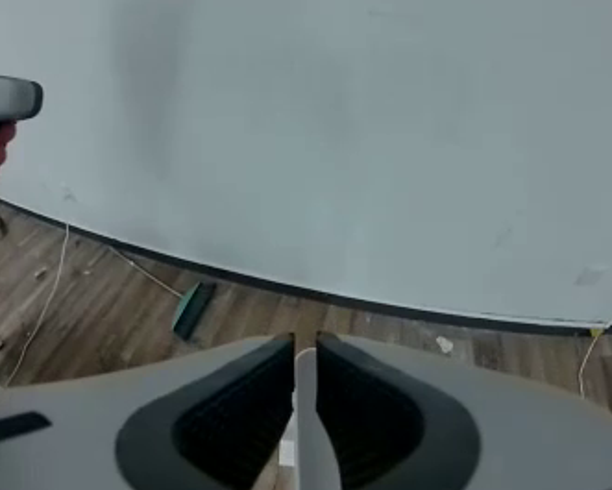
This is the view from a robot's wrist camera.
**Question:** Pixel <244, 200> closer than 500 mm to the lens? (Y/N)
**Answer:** N

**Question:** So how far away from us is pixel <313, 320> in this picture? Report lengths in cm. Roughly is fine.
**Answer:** 109

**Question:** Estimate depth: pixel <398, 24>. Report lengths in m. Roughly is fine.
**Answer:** 0.40

